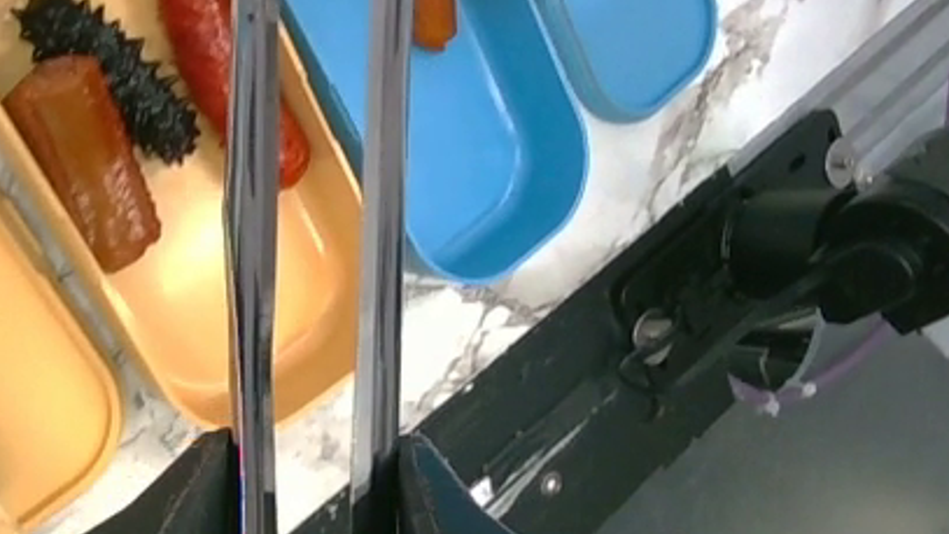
Operator: If every pixel's y were replaced by height minus y, which side would the food near [66, 117] land on, left or right?
a: left
b: right
Robot: a
Operator: Is the horizontal gap from the food near [66, 117] to the right edge bigger than half the image width?
a: yes
b: no
Robot: a
